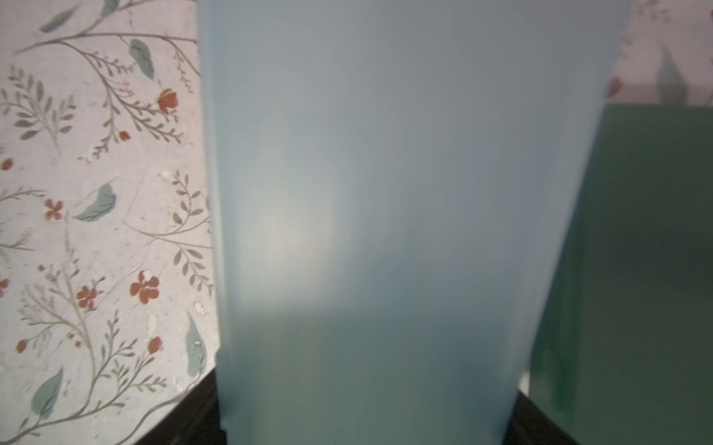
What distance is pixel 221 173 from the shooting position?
12.5 centimetres

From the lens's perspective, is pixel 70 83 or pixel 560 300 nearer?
pixel 560 300

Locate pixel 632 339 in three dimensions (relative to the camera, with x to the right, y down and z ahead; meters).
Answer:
(0.119, 0.048, 0.106)

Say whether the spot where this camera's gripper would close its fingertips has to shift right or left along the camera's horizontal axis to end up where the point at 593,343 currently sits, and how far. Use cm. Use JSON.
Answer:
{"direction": "right", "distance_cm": 10.4}

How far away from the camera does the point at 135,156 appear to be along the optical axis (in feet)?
0.44

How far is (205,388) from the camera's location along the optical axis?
64 mm

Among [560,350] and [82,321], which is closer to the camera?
[560,350]

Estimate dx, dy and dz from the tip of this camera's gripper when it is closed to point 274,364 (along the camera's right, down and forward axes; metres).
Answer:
(-0.031, 0.003, 0.002)

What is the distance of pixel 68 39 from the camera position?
139mm

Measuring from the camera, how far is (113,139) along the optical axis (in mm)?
136

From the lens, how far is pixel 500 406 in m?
0.06

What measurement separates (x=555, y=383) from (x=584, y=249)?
58 millimetres

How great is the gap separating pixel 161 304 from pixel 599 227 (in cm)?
21.7

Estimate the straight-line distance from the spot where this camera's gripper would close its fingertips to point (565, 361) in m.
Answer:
0.10

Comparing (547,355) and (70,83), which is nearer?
(547,355)

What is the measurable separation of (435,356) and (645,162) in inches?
4.67

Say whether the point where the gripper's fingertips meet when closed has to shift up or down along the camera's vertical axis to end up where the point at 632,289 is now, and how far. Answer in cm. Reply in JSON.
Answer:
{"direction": "up", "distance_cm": 2.2}

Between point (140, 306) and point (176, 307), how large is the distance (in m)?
0.02

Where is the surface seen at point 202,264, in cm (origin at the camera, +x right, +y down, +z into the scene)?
(-8.0, 2.3, 13.2)

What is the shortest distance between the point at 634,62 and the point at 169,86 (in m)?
0.22

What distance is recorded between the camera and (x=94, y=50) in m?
0.14

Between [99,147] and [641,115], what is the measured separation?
0.877 feet

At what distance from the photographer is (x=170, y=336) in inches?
5.27

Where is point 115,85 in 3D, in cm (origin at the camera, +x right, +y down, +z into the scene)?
(-13.0, -6.8, 13.6)

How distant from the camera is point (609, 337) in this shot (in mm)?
108
